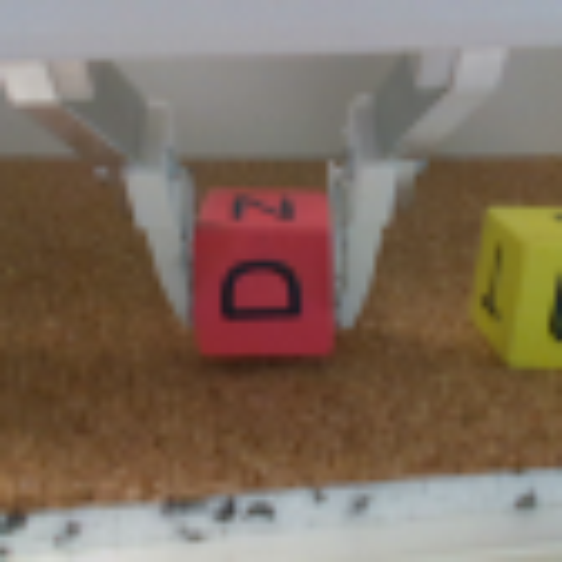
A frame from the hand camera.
How far back from the lens is the point at column 270, row 297? Roughly is fine.
18 centimeters.
From this vantage point, how far off is the pink block at column 264, row 264? Roughly is fine.
17 centimeters.
I want to know how far the yellow block at column 525, row 277 is from the camera. Roughly is fine.
18 centimeters.
Quick one: depth of the point at column 237, row 170? Roughly is fine.
40 centimeters.
What is the depth value of the point at column 505, row 97? Roughly is fine.
44 centimeters.
Along the viewing direction, how far away is the point at column 117, row 505? Roughly is fine.
14 centimeters.
distance camera the point at column 264, row 531
Roughly is fine.
15 centimeters.
